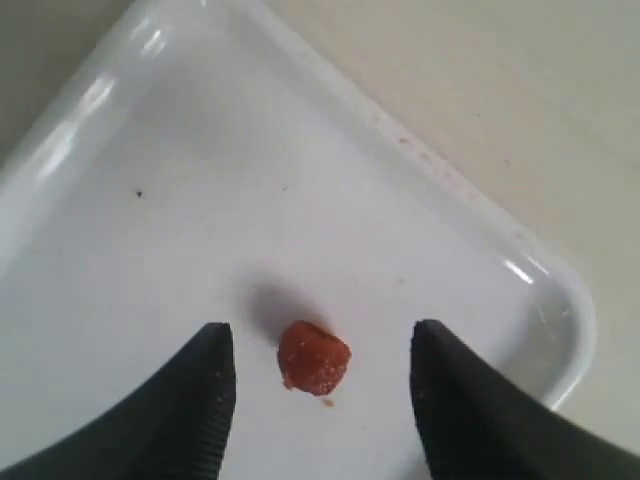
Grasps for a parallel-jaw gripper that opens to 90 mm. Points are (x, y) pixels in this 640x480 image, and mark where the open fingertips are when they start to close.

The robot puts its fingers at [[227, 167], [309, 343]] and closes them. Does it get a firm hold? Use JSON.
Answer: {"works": false, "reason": "finger_hits_object"}

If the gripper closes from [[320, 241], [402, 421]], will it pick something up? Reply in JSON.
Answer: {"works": false, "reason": "slips"}

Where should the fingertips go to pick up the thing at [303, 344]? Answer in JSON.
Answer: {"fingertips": [[250, 341], [379, 367]]}

